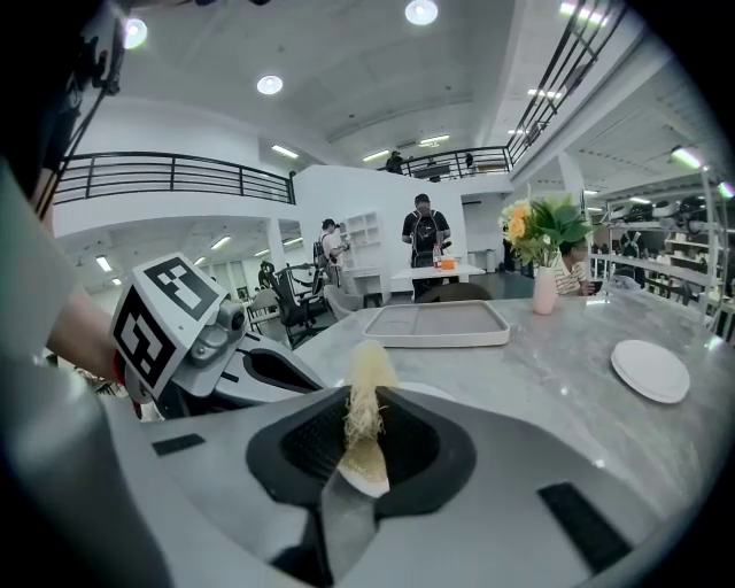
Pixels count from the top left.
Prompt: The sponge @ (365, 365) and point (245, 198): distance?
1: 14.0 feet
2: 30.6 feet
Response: 1

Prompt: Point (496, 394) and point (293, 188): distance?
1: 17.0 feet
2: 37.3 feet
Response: 1

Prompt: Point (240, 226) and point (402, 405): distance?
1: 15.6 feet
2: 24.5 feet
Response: 1

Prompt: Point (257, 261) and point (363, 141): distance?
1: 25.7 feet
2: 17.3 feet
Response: 2

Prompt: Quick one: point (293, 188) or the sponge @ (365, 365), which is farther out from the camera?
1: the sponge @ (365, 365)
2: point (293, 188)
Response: 2

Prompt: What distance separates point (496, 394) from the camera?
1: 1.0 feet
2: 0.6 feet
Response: 2

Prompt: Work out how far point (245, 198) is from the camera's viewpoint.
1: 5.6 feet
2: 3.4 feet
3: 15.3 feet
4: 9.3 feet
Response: 4

